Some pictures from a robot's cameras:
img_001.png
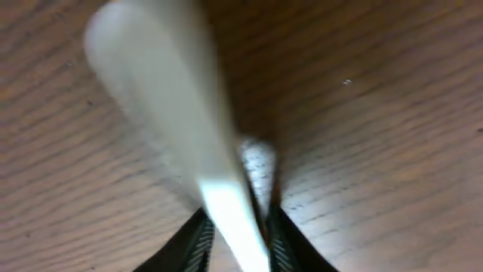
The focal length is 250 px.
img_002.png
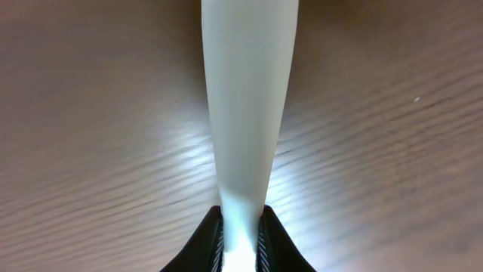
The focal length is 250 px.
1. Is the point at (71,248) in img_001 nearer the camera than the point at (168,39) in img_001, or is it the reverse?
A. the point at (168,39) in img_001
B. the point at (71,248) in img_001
A. the point at (168,39) in img_001
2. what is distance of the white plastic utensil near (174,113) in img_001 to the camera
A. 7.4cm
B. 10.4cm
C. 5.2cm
A. 7.4cm
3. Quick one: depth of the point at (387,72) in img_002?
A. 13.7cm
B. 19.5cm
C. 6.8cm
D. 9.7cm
D. 9.7cm
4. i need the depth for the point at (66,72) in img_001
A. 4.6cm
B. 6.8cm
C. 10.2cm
B. 6.8cm
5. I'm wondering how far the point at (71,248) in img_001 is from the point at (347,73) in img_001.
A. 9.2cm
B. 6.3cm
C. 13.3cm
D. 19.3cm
C. 13.3cm
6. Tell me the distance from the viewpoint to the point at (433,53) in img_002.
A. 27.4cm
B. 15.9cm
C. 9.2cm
C. 9.2cm
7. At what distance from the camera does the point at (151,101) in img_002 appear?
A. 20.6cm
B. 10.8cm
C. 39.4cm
B. 10.8cm
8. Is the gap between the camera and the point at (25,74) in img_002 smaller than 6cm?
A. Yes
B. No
B. No
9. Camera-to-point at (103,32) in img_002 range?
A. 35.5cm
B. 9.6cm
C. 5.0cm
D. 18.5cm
B. 9.6cm
